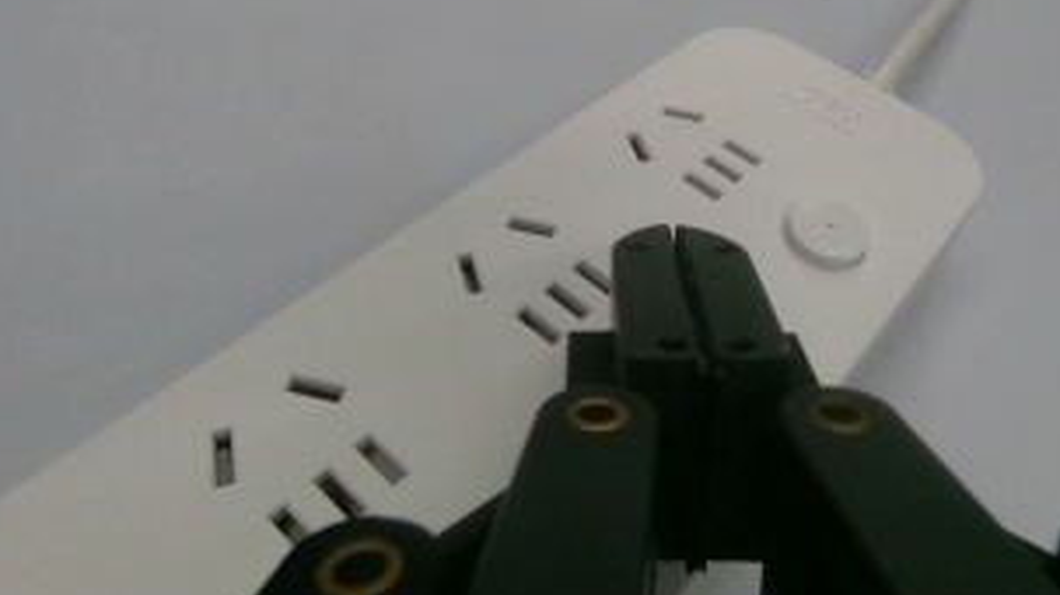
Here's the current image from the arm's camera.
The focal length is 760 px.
Compute the norm of the vector from the power strip located at (355, 414) to the round button located at (823, 225). I need it in centimeters. Return JSON.
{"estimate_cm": 8.1}
the depth at the power strip? I need it in centimeters. Return JSON.
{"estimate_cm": 10.0}
For my lab report, what is the width of the round button? I need it in centimeters. Return JSON.
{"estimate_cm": 1.4}
Say the depth of the round button. I need it in centimeters. Return JSON.
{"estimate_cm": 12.9}
